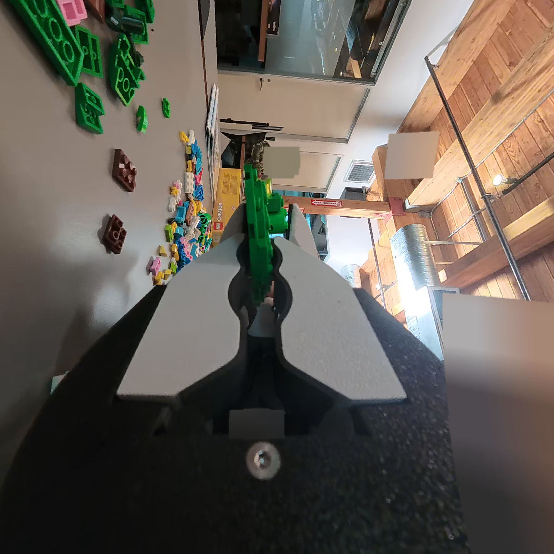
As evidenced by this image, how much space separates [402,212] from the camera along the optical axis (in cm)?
425.1

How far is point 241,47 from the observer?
11.277 feet

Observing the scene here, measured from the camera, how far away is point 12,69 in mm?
80

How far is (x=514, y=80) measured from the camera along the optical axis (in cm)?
257.7

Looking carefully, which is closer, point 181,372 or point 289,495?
point 289,495

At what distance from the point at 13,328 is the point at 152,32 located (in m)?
0.217

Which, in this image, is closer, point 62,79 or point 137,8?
point 62,79

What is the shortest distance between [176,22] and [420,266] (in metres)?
3.350

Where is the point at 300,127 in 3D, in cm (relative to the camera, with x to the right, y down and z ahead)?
(34.1, -238.4, 445.8)

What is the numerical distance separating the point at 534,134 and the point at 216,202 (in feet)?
11.570

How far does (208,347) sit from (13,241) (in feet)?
0.245

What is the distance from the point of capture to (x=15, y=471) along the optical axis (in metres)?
0.051

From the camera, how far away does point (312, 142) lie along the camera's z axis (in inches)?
184.27

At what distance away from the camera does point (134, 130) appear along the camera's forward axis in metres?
0.176

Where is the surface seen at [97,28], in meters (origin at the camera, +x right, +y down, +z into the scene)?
(-0.085, -0.118, 0.123)

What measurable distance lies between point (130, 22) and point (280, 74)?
14.294 ft

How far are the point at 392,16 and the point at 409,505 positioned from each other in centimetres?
451.2

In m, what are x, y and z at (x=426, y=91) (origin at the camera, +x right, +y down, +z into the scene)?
(1.956, -2.484, 3.814)

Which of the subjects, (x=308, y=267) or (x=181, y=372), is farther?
(x=308, y=267)

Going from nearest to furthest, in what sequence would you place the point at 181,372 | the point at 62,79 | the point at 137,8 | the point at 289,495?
the point at 289,495 < the point at 181,372 < the point at 62,79 < the point at 137,8

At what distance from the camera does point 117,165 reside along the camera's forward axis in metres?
0.150

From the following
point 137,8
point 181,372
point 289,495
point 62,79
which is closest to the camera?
point 289,495

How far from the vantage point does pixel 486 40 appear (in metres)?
3.298
